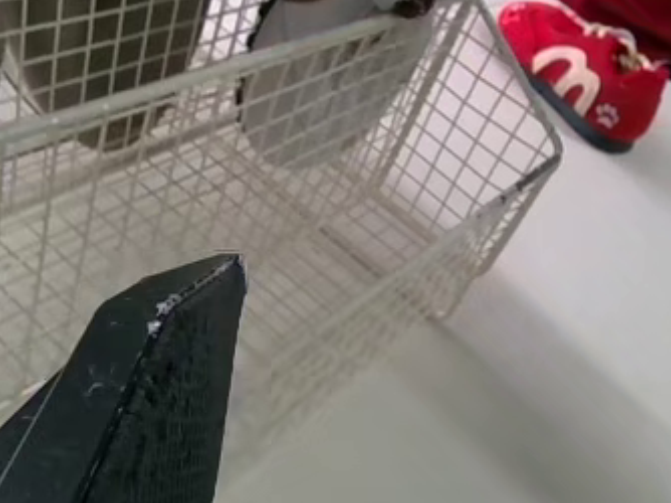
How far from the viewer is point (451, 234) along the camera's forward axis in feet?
0.89

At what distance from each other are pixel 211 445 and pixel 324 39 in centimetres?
18.3

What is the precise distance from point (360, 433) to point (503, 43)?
0.537ft

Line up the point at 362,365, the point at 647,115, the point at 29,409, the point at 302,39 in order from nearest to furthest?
the point at 29,409 → the point at 302,39 → the point at 362,365 → the point at 647,115

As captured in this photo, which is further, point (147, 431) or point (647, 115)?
point (647, 115)

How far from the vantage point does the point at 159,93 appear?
195 mm

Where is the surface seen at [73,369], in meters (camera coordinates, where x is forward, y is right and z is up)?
(0.072, -0.023, -0.010)

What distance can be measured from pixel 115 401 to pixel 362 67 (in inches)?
8.89

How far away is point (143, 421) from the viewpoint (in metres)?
0.07

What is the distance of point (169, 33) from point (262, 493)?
168mm

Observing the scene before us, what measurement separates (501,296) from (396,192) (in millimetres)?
80

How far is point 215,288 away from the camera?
0.297 ft

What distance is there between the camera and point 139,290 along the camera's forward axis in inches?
3.31

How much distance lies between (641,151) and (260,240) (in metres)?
0.35

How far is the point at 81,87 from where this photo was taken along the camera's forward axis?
0.955 feet

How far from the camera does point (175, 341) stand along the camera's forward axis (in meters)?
0.08

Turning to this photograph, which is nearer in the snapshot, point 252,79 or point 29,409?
point 29,409

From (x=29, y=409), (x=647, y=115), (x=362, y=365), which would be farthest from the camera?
(x=647, y=115)

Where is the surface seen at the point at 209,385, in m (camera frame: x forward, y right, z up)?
(0.089, -0.014, -0.015)

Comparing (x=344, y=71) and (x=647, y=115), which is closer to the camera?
(x=344, y=71)

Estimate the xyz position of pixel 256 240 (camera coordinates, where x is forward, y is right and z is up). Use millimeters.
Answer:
(377, -37, 5)

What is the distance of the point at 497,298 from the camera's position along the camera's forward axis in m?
0.41

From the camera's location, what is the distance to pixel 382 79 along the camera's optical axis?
29.3cm
